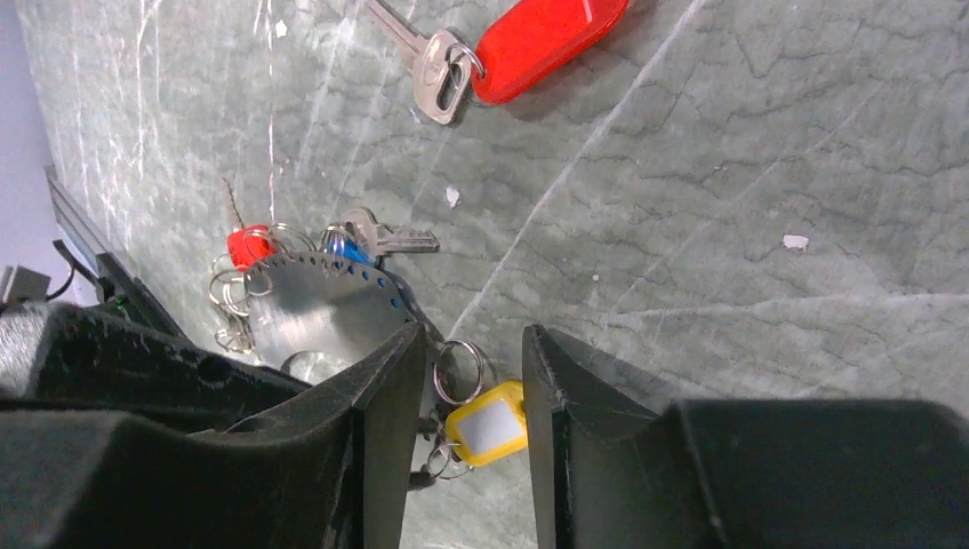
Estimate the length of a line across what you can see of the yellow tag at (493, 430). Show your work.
Actual size ≈ 2.3 cm
Endpoints: (478, 396), (504, 455)
Size in the image = sqrt((504 - 478)^2 + (455 - 396)^2) = 64 px
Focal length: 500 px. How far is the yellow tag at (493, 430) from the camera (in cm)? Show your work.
Depth = focal length * actual size / size in the image = 500 * 2.3 / 64 = 18.0 cm
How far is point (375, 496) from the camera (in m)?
0.085
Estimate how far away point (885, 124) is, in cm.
8.7
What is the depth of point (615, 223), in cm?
12.6
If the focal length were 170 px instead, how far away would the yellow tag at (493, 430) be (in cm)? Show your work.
Depth = focal length * actual size / size in the image = 170 * 2.3 / 64 = 6.1 cm
